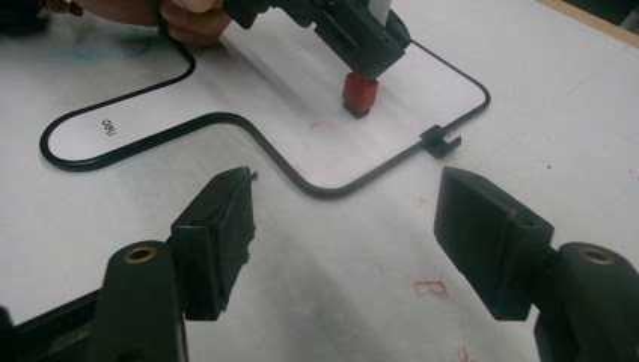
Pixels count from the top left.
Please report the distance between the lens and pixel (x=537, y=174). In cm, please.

19.2 centimeters

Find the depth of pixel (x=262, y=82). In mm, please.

208 millimeters

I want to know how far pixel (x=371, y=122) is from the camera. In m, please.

0.196 meters

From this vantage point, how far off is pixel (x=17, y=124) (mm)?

170 millimeters

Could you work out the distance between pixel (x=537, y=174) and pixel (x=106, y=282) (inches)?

8.4 inches

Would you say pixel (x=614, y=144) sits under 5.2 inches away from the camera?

no

